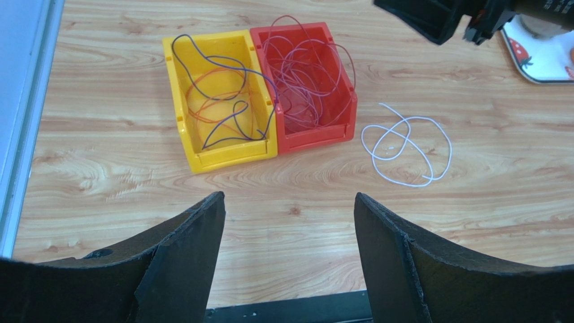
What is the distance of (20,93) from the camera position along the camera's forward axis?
0.43 metres

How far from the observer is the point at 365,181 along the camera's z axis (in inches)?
18.06

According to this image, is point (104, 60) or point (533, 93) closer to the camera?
point (104, 60)

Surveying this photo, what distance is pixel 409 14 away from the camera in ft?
0.77

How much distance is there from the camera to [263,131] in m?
0.42

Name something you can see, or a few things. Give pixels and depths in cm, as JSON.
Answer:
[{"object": "table", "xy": [122, 202], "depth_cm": 38.4}, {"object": "red bin", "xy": [316, 134], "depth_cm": 42.3}]

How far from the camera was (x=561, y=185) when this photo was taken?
52.6cm

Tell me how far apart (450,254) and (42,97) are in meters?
0.54

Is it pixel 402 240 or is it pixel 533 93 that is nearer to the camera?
pixel 402 240

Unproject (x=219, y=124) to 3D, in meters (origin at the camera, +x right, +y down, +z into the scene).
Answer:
(-0.108, -0.060, 0.443)

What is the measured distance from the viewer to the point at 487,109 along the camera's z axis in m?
0.56

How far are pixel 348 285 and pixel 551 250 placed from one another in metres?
0.36

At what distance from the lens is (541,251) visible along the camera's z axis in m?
0.47

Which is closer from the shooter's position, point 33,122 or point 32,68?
point 33,122

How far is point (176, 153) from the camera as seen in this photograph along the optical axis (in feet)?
1.37

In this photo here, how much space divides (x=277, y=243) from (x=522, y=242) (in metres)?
0.41

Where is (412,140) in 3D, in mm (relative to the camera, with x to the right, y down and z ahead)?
(210, -41, 500)

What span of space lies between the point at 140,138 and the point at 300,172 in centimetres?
23.8
